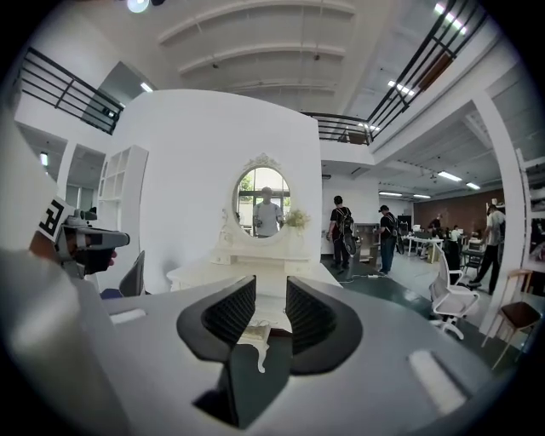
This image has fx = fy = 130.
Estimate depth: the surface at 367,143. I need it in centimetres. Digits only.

268.5

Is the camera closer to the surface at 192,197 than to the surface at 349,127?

Yes.

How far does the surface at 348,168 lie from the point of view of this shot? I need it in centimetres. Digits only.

317.0

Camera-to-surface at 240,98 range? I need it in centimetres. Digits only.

116.7

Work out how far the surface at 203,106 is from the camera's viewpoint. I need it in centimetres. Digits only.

119.7

